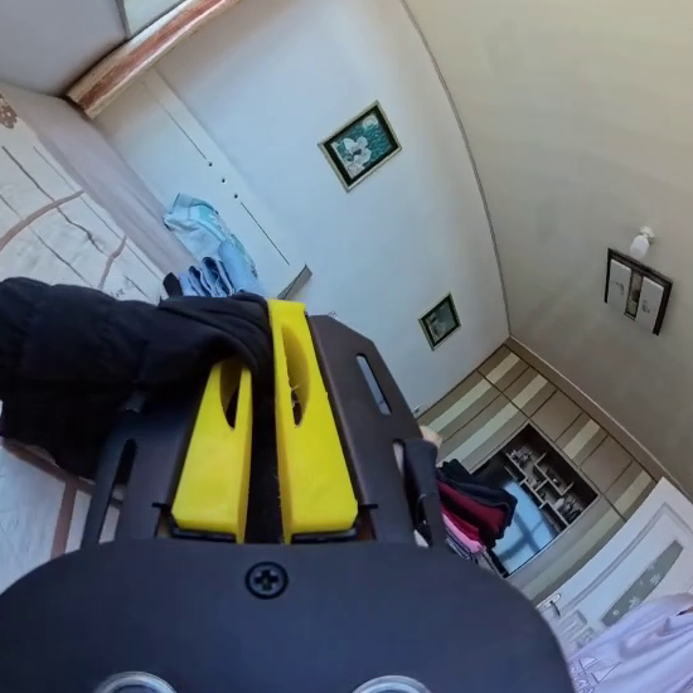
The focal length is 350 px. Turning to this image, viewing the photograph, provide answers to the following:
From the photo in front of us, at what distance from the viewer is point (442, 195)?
3.513 m

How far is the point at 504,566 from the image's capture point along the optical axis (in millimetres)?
4162

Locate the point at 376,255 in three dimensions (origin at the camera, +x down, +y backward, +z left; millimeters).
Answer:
(-896, -3497, -317)

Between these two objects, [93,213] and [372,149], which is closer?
[93,213]

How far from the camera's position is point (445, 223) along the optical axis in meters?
3.711

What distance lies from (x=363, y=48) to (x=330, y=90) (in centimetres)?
50.1

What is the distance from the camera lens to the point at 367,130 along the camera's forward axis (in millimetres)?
2756

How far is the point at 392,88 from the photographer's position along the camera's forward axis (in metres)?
2.649

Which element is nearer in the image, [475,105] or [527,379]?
[475,105]

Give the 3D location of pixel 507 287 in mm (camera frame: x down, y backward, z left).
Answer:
(-735, -4667, -2223)

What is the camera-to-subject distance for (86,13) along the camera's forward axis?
721mm

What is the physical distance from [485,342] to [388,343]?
1.945 m

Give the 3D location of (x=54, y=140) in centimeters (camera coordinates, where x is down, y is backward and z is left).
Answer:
(-73.6, -81.7, 99.7)

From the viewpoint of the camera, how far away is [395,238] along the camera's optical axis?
3504 millimetres

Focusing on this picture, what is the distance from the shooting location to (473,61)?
7.881 ft

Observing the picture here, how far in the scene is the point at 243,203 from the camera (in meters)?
2.528

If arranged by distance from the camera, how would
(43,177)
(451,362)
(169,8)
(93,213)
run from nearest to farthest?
(43,177) → (93,213) → (169,8) → (451,362)

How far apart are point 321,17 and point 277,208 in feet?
5.426

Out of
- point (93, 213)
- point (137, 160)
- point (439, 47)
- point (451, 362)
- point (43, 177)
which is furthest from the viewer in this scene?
point (451, 362)

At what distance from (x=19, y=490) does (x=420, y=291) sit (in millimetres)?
4078

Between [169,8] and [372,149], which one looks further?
[372,149]

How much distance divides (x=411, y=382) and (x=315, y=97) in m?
3.654

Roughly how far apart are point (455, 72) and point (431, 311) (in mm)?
2635
